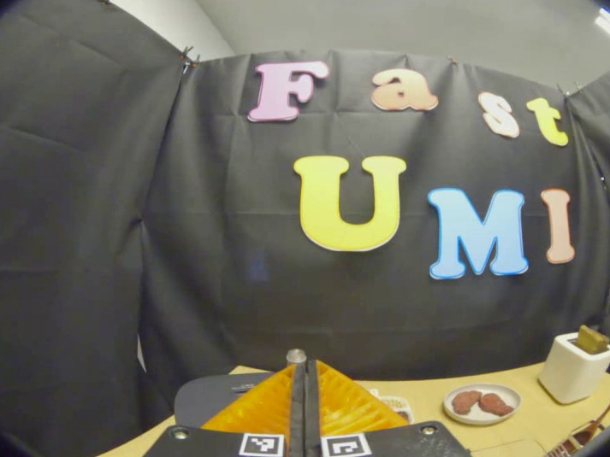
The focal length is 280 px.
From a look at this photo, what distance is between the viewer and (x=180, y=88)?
0.991 meters

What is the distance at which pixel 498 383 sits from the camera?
0.496m

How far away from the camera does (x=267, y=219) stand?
846 millimetres

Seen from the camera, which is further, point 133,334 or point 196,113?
point 196,113

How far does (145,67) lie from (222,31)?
2093mm

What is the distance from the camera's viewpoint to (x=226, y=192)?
2.886 feet

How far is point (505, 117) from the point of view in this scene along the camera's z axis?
0.808 m

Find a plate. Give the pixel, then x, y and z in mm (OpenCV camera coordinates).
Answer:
(480, 401), at (423, 479, 425)

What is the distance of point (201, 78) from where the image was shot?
1.012 metres

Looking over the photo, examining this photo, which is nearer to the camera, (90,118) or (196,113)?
(90,118)

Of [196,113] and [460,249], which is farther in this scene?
[196,113]

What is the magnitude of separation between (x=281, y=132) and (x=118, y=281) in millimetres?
804

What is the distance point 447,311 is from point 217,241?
0.778 m

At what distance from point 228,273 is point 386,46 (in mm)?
2733

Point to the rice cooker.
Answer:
(212, 401)

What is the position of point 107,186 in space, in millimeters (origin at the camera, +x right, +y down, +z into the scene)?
(-647, -154, 714)

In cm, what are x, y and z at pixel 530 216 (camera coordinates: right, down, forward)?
(80.6, -4.7, 73.2)

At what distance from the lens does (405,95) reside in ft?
2.881

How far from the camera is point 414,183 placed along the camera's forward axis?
2.676 ft
